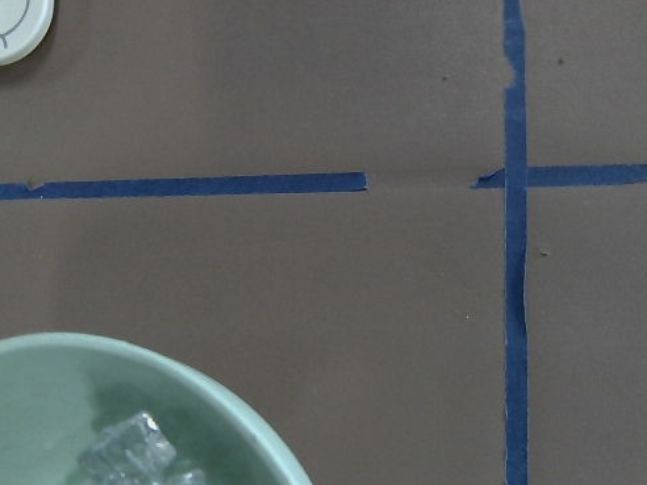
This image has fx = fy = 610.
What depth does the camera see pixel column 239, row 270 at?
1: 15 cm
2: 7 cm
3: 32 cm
3: 32 cm
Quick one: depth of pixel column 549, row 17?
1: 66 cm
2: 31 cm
2: 31 cm
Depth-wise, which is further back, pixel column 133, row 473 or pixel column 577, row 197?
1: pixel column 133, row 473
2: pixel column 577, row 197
2: pixel column 577, row 197
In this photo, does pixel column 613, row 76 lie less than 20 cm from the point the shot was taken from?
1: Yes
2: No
2: No
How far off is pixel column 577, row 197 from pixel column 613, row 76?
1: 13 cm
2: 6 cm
2: 6 cm
